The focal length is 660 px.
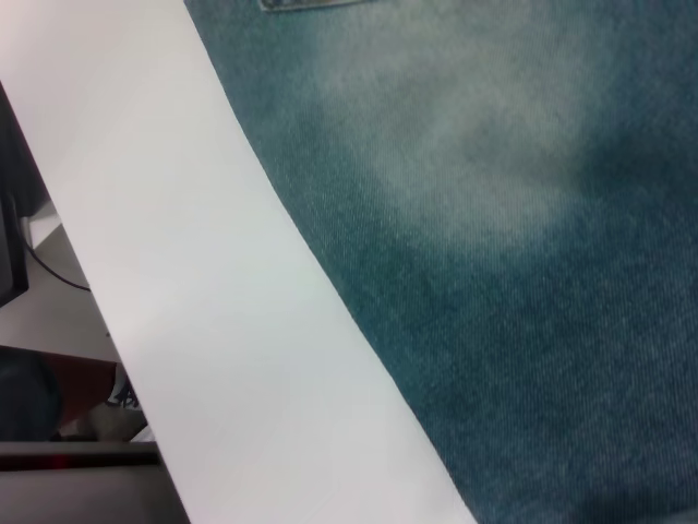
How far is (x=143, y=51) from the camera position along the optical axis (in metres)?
0.330

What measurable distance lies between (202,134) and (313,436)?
14.5 centimetres

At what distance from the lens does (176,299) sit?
28.5cm

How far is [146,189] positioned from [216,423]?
0.115 metres

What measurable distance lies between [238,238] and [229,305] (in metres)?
0.028

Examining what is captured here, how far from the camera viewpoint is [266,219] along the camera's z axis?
273mm

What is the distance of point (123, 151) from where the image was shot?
31.9cm

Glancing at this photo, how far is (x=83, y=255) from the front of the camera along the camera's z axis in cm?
31.6

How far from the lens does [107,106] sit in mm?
332

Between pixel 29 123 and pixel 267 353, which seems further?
pixel 29 123

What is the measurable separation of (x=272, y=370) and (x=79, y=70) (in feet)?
0.670

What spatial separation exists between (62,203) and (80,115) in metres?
0.047

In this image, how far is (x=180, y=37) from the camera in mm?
322

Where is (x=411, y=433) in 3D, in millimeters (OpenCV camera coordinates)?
(19, 58, 225)

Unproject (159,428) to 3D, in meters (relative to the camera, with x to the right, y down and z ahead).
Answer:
(-0.081, 0.068, 0.273)

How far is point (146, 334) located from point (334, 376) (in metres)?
0.095

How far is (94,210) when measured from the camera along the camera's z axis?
12.58 inches

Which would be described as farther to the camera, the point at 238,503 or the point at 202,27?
the point at 202,27

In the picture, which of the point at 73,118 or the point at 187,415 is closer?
the point at 187,415

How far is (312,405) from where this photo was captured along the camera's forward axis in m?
0.244

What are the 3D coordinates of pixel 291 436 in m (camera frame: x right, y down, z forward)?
(-0.024, 0.064, 0.245)
